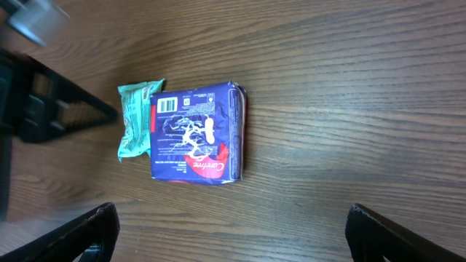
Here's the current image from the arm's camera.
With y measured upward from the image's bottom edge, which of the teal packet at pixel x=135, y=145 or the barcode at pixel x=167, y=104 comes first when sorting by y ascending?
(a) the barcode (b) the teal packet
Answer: b
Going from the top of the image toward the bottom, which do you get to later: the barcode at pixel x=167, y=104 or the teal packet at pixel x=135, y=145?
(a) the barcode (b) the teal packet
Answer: b
